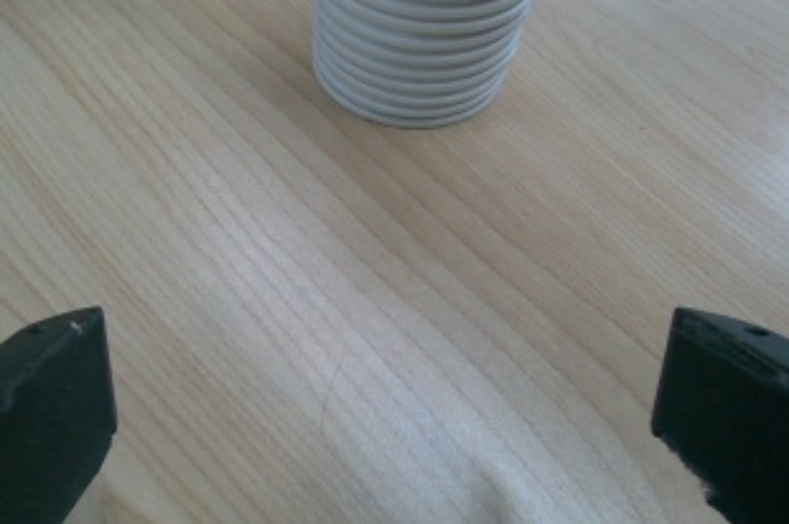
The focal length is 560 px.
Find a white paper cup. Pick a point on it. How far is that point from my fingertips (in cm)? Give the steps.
Where the fingertips would meet: at (376, 324), depth ≈ 11.2 cm
White paper cup: at (413, 47), depth ≈ 16.5 cm
Ahead = object depth - fingertip depth = 16.5 - 11.2 = 5.3 cm
Right of the fingertips ≈ 1.5 cm
Down from the fingertips ≈ -8.0 cm
Straight-line distance = √(ahead² + right² + down²) = √(5.3² + 1.5² + (-8.0)²) = 9.7 cm
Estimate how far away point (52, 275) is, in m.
0.160
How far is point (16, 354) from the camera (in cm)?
7.2
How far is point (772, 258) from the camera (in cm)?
17.0
